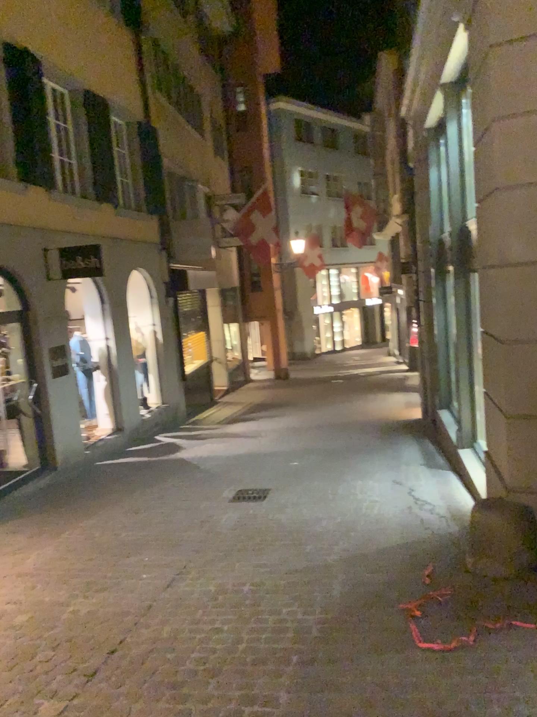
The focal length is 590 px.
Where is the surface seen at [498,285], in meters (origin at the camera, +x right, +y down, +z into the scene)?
(1.39, -0.39, 3.57)

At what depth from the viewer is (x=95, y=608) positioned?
148 inches

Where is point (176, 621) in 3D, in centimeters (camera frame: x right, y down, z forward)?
(-53, 158, 348)

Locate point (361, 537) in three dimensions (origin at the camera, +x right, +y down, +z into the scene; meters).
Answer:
(0.72, 1.44, 4.57)

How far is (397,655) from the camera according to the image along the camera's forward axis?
2.87 m

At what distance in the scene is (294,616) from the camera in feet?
11.2

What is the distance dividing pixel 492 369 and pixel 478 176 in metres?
1.22

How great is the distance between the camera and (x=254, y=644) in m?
3.14

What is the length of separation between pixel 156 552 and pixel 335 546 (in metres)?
1.39

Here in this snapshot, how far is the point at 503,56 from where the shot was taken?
3455mm

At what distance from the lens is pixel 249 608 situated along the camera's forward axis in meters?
3.57

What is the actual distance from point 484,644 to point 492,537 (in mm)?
885

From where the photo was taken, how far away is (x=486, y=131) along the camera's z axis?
363 cm

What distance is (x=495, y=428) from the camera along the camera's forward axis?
374 cm

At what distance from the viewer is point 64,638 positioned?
11.1ft
